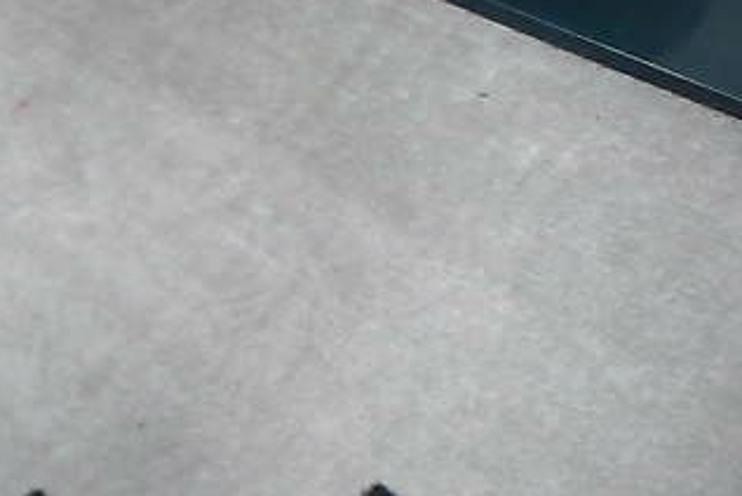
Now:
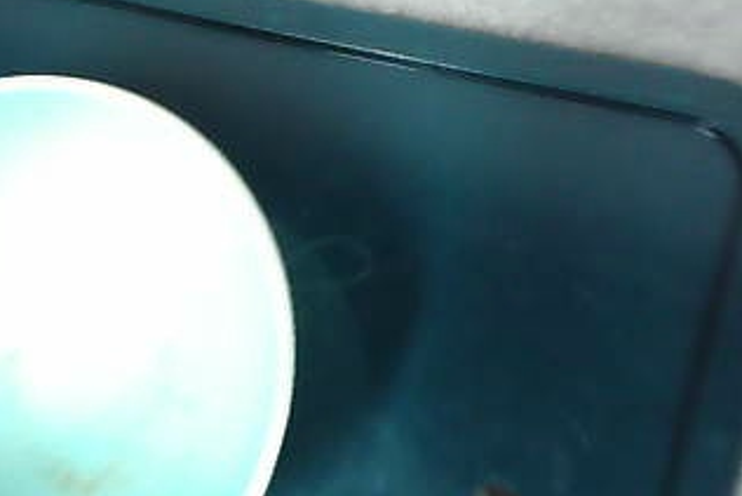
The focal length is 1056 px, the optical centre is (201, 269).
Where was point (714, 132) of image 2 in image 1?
out of view
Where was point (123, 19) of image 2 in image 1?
out of view
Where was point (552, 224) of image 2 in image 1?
out of view
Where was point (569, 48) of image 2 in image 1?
out of view
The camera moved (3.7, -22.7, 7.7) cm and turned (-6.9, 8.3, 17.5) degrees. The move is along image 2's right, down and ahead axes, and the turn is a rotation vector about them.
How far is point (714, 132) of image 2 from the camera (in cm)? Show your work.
Same point in image 1: out of view, so can't triangulate
Estimated depth ≈ 24.2 cm
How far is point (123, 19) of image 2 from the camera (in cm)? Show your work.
Same point in image 1: out of view, so can't triangulate
Estimated depth ≈ 28.6 cm
